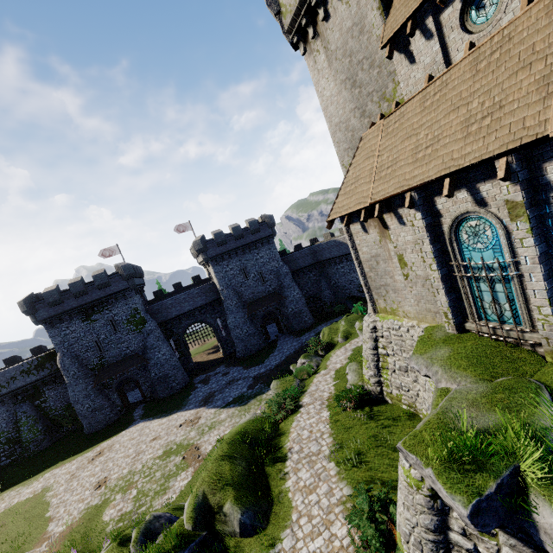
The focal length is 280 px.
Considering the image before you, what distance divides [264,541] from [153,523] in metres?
5.79

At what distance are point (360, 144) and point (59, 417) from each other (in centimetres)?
4443

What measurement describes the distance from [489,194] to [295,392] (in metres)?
16.3

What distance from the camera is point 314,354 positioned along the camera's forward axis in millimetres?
25641

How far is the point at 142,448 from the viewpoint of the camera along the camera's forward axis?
24.5m

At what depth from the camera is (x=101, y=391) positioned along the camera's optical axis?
33.0 meters

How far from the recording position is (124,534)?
13297mm

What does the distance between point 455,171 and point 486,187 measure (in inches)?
38.1

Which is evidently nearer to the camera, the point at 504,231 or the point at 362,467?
the point at 504,231

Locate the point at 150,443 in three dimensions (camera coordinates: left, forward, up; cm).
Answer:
(1122, 2467, -1492)

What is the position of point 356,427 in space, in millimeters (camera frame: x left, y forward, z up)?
(-3932, 13602, -7417)

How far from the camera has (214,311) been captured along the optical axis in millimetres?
40812

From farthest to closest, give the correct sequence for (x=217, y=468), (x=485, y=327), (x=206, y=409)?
1. (x=206, y=409)
2. (x=217, y=468)
3. (x=485, y=327)

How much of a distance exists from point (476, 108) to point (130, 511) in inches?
1055

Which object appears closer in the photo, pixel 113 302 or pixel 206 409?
pixel 206 409

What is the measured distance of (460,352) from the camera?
930 cm

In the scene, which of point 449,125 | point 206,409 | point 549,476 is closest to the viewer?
point 549,476

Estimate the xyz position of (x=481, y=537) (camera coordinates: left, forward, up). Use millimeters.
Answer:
(-4526, 6098, -5745)

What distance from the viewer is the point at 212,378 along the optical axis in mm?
34594

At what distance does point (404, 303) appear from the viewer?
12789 mm

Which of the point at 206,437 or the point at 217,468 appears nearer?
the point at 217,468

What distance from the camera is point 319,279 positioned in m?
44.2

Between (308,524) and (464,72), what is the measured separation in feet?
52.7
